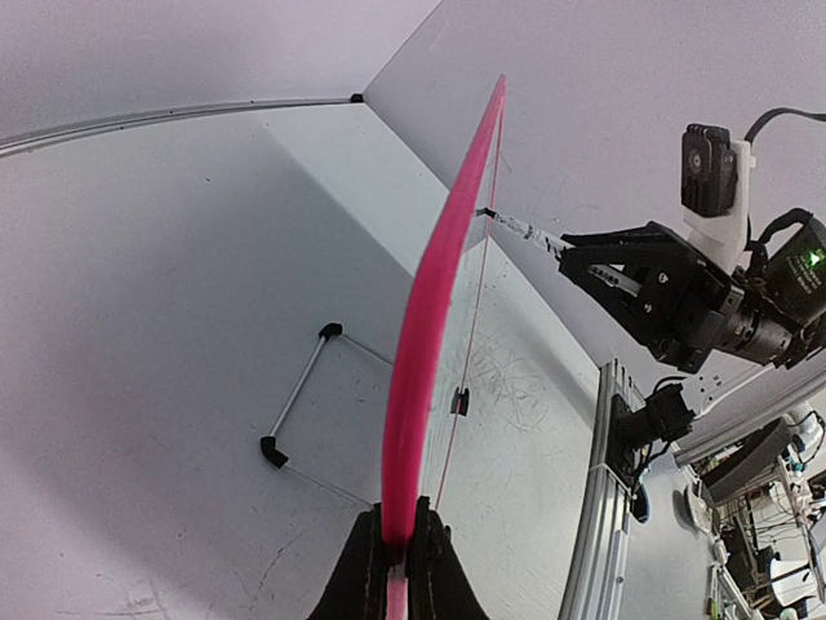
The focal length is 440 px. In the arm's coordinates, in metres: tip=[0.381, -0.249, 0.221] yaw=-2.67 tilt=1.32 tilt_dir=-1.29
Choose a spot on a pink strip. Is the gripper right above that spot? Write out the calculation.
Pink strip: at (422, 328)
Spot straight below the gripper: (193, 586)
Error right in the image ≈ -0.030 m (measured parallel to the ground, though from here the point appears right of the landing spot)
Error up in the image ≈ 0.013 m
Image right, in the arm's axes = (cos(yaw), sin(yaw)) = (cos(-2.67), sin(-2.67)) = (-0.891, -0.454)
Image up, in the arm's axes = (-sin(yaw), cos(yaw)) = (0.454, -0.891)
Move = error right × image right + error up × image up = -0.030 × (-0.891, -0.454) + 0.013 × (0.454, -0.891) = (0.033, 0.002) m
Target = tip + move = (0.381, -0.249) + (0.033, 0.002) = (0.414, -0.247) m
Distance to move = √(0.033² + 0.002²) = 0.033 m
Lined up (within 0.02 m)? 0.033 ≥ 0.02, so no
